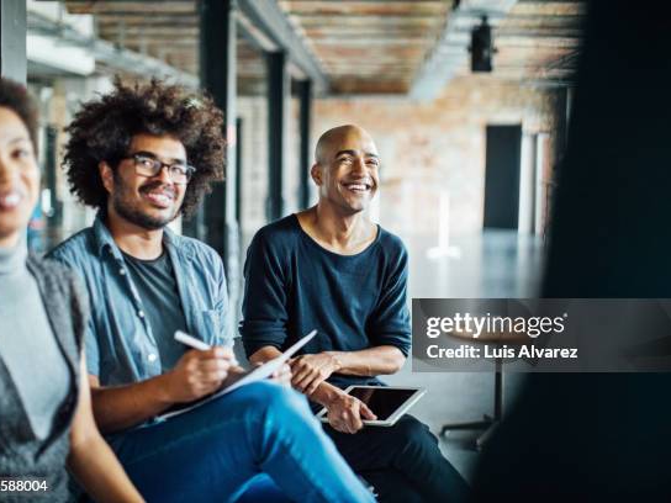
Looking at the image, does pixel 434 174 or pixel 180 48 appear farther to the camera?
pixel 434 174

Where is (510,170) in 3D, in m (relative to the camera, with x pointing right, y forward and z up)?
(3.36, 16.81, 1.55)

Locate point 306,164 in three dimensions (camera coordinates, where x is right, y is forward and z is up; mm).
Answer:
(-480, 14505, 1440)

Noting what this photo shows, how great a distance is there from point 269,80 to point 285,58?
0.34 meters

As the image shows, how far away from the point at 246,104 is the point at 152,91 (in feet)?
52.2

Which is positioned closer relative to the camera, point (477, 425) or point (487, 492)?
point (487, 492)

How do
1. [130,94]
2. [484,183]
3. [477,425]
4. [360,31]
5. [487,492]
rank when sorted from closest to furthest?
[130,94] < [487,492] < [477,425] < [360,31] < [484,183]

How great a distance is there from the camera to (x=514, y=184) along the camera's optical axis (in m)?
16.9

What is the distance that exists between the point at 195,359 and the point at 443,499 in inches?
29.8

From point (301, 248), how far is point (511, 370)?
1.93 m

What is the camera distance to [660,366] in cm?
210

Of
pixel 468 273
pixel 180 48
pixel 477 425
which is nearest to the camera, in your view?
pixel 477 425

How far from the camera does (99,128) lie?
1.70 m

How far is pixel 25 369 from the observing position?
4.30 feet

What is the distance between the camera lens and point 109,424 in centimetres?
150

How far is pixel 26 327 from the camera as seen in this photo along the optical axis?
1315mm

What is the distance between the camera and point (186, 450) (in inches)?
58.0

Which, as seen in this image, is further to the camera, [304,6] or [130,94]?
[304,6]

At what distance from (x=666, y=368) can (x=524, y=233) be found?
44.5 feet

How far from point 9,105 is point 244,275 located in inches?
38.8

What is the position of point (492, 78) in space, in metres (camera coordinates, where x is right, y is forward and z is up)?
(2.93, 16.30, 3.23)

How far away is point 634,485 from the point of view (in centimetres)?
193

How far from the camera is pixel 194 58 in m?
13.4
